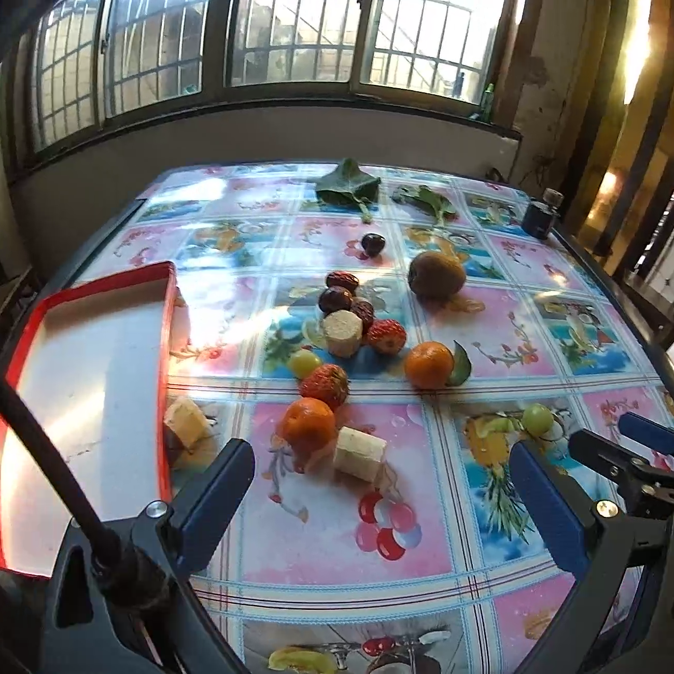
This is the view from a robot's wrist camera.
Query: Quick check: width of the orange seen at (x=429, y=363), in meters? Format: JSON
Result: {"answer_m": 0.036}
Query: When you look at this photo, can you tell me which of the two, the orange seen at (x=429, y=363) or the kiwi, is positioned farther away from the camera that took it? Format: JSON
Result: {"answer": "kiwi"}
